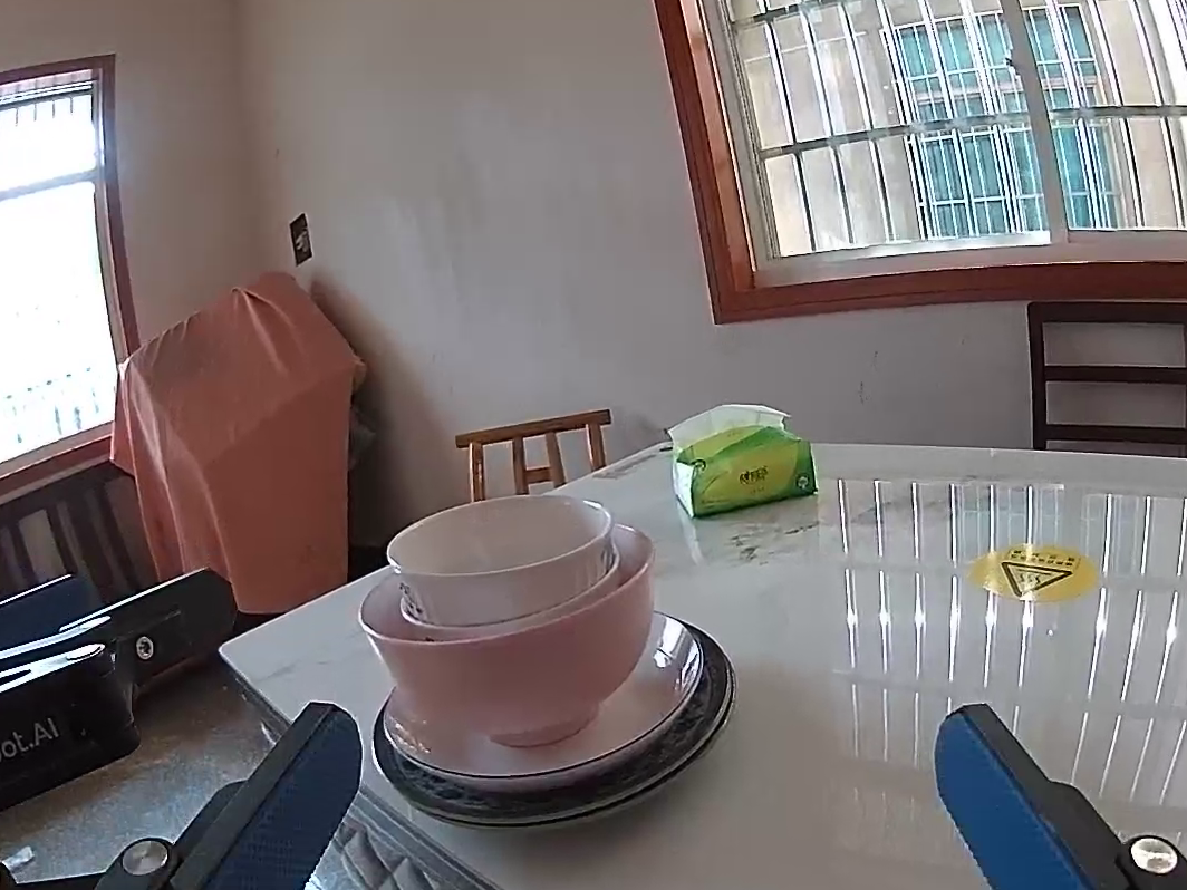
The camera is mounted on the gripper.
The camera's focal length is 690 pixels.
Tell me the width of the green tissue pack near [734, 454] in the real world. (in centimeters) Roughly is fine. 14 cm
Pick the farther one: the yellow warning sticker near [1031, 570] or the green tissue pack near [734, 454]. the green tissue pack
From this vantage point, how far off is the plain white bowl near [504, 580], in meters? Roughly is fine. 0.29 m
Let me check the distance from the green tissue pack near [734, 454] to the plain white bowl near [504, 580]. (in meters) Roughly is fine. 0.43 m
